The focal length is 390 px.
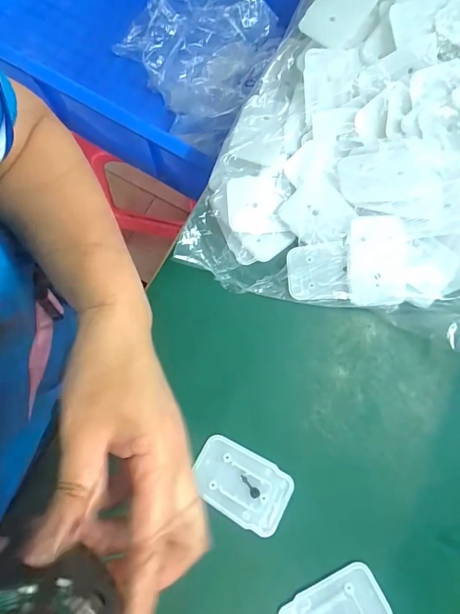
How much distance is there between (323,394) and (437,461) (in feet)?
0.298

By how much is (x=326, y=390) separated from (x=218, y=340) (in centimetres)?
9.2

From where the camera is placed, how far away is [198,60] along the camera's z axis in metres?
0.593

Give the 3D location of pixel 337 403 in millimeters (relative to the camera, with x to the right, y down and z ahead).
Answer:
(83, 73, 308)

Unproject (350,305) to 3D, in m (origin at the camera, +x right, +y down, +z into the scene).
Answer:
(0.094, -0.002, 0.308)

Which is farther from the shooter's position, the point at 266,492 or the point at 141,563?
the point at 266,492

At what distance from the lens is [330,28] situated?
0.310 metres

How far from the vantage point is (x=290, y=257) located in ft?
1.004

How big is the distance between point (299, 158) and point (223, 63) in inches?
13.10

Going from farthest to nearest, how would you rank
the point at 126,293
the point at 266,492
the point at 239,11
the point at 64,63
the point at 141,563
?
1. the point at 64,63
2. the point at 239,11
3. the point at 266,492
4. the point at 126,293
5. the point at 141,563

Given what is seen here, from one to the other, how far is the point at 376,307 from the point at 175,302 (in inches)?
6.25

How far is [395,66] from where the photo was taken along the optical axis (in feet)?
0.986

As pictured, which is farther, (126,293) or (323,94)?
(323,94)

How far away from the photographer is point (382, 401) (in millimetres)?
307

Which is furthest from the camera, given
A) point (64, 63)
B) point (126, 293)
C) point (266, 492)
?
point (64, 63)

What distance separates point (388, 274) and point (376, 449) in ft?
0.429

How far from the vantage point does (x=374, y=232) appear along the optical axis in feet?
0.979

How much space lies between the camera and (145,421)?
176 mm

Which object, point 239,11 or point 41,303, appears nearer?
point 41,303

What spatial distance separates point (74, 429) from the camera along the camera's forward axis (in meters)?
0.174

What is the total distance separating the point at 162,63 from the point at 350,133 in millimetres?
405

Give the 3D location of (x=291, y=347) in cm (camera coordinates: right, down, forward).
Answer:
(4.8, 3.1, 31.3)

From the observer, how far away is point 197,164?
460mm
